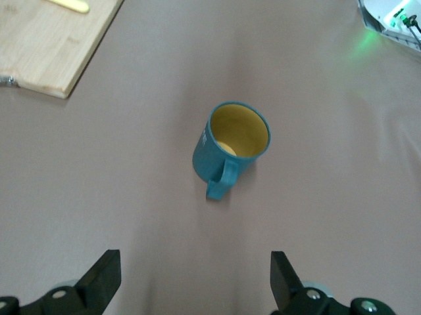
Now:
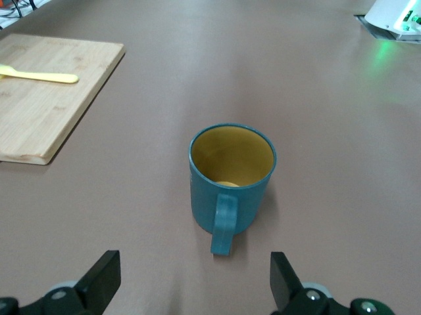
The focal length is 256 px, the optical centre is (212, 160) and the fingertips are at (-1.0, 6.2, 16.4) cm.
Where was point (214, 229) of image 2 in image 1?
[216, 182]
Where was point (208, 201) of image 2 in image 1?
[215, 161]
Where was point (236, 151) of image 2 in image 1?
[238, 124]
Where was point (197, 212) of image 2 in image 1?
[198, 164]
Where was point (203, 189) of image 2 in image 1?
[213, 152]
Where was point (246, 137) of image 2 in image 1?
[250, 116]
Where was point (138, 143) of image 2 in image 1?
[148, 92]
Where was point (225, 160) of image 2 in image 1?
[227, 128]
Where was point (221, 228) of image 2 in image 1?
[224, 183]
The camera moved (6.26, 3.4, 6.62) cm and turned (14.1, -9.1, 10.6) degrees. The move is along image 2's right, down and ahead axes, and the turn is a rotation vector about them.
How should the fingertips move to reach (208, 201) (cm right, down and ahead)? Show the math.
In image 1: (215, 161)
Lens distortion: small
Without the rotation = (215, 161) rotated by (-14.1, 9.1, -10.6) degrees = (263, 221)
Disparity in x = 263 - 208 = 55 px
Pixels from centre = 263 - 212 = 51 px
Depth = (focal length × move right - pixels from centre × move ahead) / disparity = (256 × 6.26 - 51 × 6.62) / 55 = (1602.56 - 337.62) / 55 = 1264.94 / 55 = 23.0 cm
Right of the camera = (x - centre x) × depth / focal length = (208 - 212) × 23.0 / 256 = -0.4 cm
Down from the camera = (y - centre y) × depth / focal length = (201 - 160) × 23.0 / 256 = 3.7 cm
From the fingertips = (right, down, depth) - fingertips = (-0.4, 3.7, 23.0) - (-1.0, 6.2, 16.4) = (0.6, -2.5, 6.6) cm
Between the fingers? no
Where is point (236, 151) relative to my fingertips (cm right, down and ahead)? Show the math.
In image 1: (238, 124)
Lens distortion: small
Without the rotation = (238, 124) rotated by (-14.1, 9.1, -10.6) degrees = (278, 179)
Disparity in x = 278 - 236 = 42 px
Pixels from centre = 278 - 212 = 66 px
Depth = (focal length × move right - pixels from centre × move ahead) / disparity = (256 × 6.26 - 66 × 6.62) / 42 = (1602.56 - 436.92) / 42 = 1165.64 / 42 = 27.8 cm
Right of the camera = (x - centre x) × depth / focal length = (236 - 212) × 27.8 / 256 = 2.6 cm
Down from the camera = (y - centre y) × depth / focal length = (151 - 160) × 27.8 / 256 = -1.0 cm
From the fingertips = (right, down, depth) - fingertips = (2.6, -1.0, 27.8) - (-1.0, 6.2, 16.4) = (3.6, -7.2, 11.4) cm
Between the fingers? no
